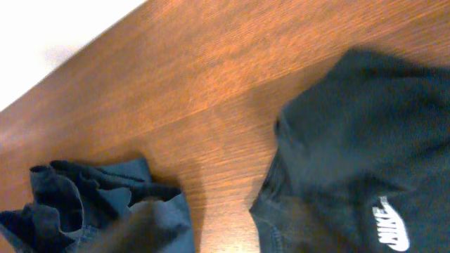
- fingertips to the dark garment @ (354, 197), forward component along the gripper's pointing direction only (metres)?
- 0.07 metres
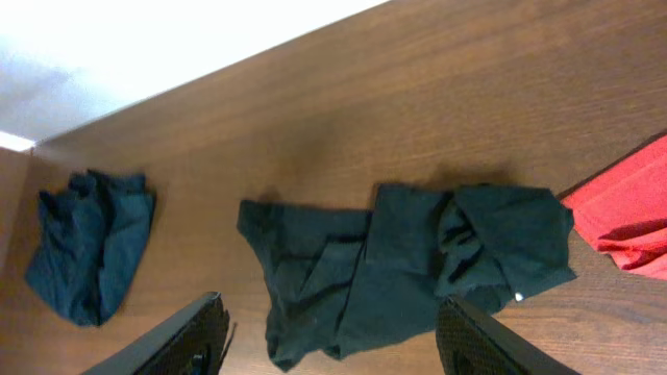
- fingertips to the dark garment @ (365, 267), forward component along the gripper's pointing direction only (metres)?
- 0.23 metres
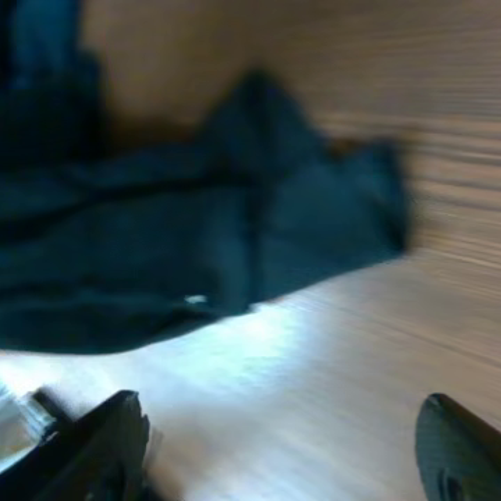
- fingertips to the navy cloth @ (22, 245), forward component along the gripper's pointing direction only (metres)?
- 0.17 metres
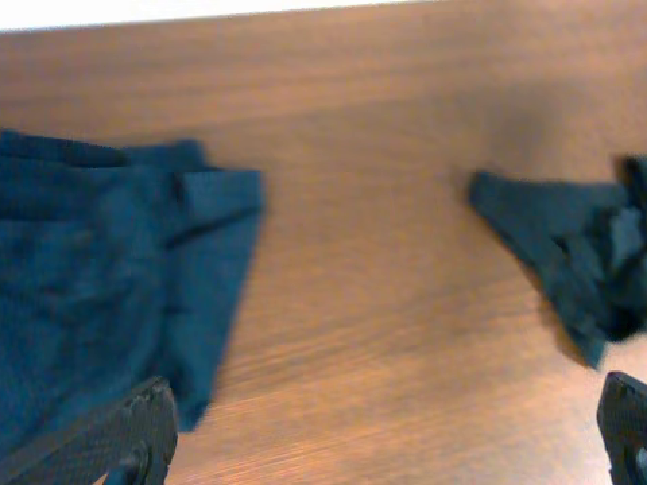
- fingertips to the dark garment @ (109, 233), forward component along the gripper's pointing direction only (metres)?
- 0.24 metres
